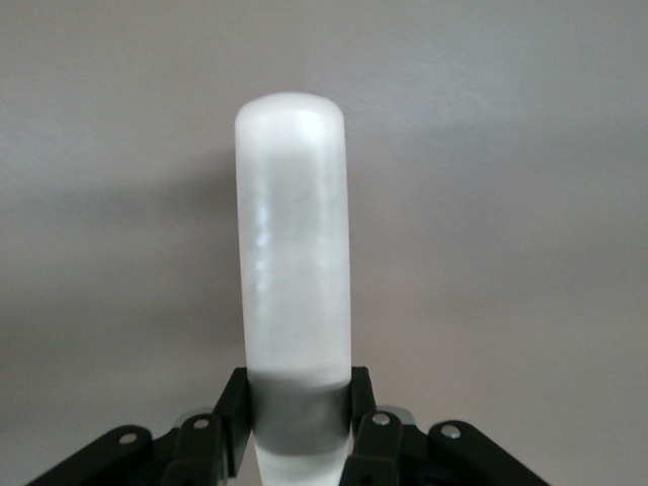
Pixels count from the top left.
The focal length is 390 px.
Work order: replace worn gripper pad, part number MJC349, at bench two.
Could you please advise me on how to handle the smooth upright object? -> Grip it gently but firmly around its sides so that it doesn't slip.
How far is the surface at (550, 427) from where the picture was taken? Answer in a sentence. -> The camera sees the surface at (550, 427) at a depth of 34 centimetres.
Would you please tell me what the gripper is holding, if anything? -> The gripper is holding a smooth white cylinder with a rounded top.
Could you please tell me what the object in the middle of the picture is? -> A white, round-ended cylinder
Which object, the surface at (564, 176) or the surface at (337, 366), has more distance to the camera? Answer in a sentence. -> Ranking the surface at (564, 176) and the surface at (337, 366) by depth, the farther comes out as the surface at (564, 176).
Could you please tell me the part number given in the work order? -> MJC349
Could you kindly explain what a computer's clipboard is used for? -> It temporarily stores copied or cut content so that it can be pasted elsewhere.
How far is the surface at (55, 298) beyond the point at (294, 244) as seen from the camera? Answer in a sentence. -> Subtracting the depth of the point at (294, 244) from that of the surface at (55, 298) gives 17 centimetres.
